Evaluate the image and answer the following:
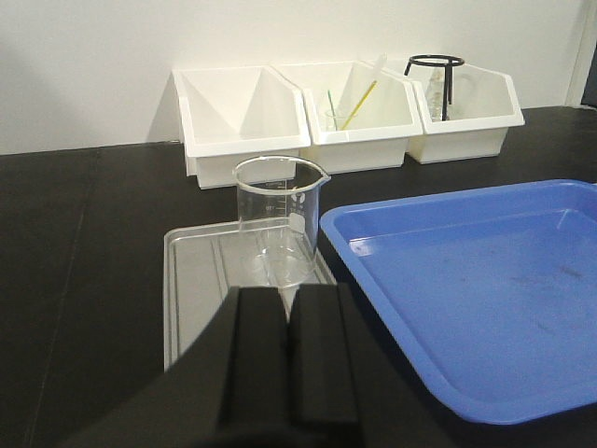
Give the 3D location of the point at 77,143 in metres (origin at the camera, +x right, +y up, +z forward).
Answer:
(-0.333, 0.097, 0.726)

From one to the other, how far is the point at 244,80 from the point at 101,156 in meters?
0.252

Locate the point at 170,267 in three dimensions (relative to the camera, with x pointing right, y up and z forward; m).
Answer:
(-0.111, -0.059, 0.430)

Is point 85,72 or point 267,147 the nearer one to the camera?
point 267,147

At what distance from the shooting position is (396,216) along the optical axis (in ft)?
1.567

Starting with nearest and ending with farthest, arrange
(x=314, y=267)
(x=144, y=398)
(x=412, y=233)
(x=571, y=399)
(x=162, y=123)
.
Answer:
(x=144, y=398) → (x=571, y=399) → (x=314, y=267) → (x=412, y=233) → (x=162, y=123)

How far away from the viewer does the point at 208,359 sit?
8.3 centimetres

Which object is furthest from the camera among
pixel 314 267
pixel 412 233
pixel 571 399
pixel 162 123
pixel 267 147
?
pixel 162 123

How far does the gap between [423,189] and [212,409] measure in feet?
1.814

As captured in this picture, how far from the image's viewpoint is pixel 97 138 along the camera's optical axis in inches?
28.78

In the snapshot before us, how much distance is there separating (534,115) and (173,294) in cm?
78.7

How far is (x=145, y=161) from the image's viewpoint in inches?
26.78

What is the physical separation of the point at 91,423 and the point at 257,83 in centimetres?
57.0

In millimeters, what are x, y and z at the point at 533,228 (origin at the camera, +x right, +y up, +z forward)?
(262, -25, 495)

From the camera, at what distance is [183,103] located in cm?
55.7

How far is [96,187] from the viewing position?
600mm

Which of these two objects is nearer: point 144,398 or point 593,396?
point 144,398

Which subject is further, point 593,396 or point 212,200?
point 212,200

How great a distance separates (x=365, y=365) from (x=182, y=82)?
24.22 inches

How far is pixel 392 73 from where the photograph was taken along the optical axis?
2.249ft

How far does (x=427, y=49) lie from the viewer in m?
0.819

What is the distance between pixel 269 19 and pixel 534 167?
1.489ft

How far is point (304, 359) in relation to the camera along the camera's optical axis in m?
0.084
